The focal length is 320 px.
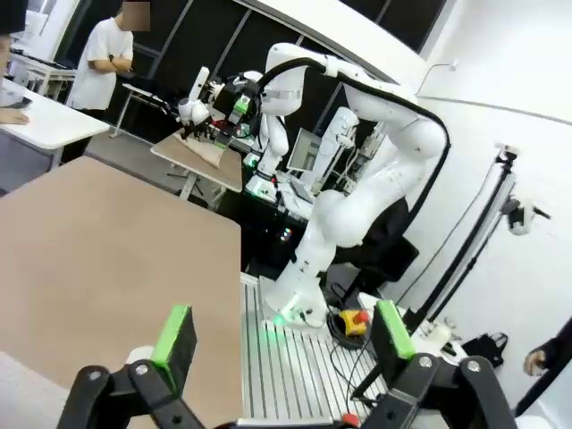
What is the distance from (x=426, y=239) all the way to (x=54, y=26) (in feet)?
20.197

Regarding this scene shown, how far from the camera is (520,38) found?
2566 millimetres

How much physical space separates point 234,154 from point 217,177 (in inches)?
33.17

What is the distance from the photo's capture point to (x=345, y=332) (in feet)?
3.310

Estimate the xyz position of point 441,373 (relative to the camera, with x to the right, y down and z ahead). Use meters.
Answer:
(0.055, 0.055, 0.097)

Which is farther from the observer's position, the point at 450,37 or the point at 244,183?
the point at 450,37

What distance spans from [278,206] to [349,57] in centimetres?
344.8

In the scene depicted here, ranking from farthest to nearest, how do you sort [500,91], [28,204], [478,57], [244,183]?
[478,57]
[500,91]
[244,183]
[28,204]

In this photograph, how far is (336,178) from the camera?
466.5 cm

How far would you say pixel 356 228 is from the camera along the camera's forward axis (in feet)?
2.689

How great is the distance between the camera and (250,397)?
0.612 metres

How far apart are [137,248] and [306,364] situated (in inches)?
20.55

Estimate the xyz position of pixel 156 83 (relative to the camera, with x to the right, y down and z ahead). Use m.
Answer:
(-1.785, -1.894, 3.982)

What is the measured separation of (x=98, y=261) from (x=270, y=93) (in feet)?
1.779

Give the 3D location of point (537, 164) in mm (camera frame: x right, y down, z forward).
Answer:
(2101, -457, 2080)

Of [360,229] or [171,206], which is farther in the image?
[171,206]

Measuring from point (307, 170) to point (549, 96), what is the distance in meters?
2.487

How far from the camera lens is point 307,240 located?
92.6 centimetres

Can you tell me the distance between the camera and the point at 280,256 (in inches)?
118.39

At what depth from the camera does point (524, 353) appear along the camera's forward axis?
5.242ft

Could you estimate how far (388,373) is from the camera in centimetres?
11.5

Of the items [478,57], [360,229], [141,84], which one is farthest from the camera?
[141,84]
